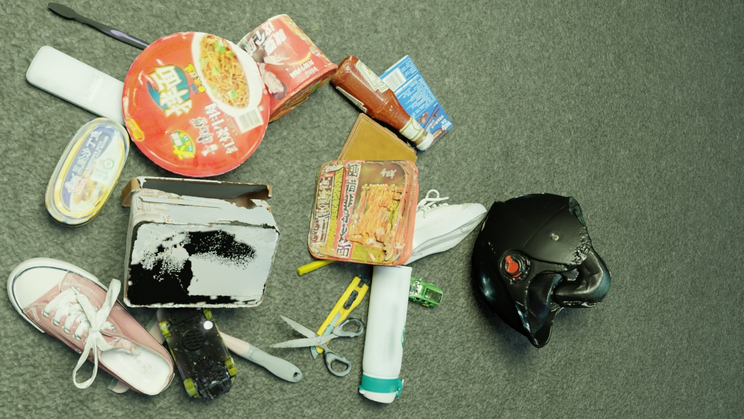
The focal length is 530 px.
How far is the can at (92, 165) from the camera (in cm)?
69.6
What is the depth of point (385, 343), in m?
0.857
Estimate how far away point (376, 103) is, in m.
0.887
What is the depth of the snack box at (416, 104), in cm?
97.6
